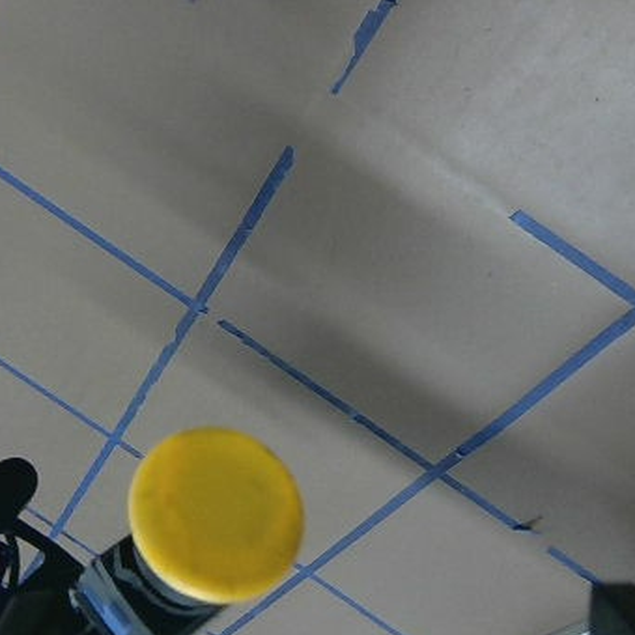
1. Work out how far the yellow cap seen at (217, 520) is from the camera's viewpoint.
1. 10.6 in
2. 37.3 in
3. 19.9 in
1.
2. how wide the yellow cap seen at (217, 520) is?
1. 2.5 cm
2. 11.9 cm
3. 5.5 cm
3.
